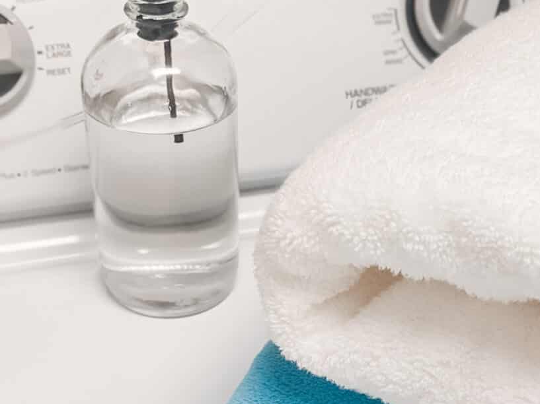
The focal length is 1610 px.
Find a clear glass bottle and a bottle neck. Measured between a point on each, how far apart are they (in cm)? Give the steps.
Clear glass bottle: pixel (163, 146), depth ≈ 79.4 cm
Bottle neck: pixel (156, 8), depth ≈ 76.3 cm
Offset across the image ≈ 6.5 cm
Depth offset = 79.4 − 76.3 = 3.1 cm
Total distance = √(offset across the image² + depth offset²) = √(6.5² + 3.1²) = 7.2 cm
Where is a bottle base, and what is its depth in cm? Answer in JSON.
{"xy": [171, 290], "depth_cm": 81.8}
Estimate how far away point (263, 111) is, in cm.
88.6
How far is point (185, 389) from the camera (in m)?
0.762
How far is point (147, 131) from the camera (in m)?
0.799
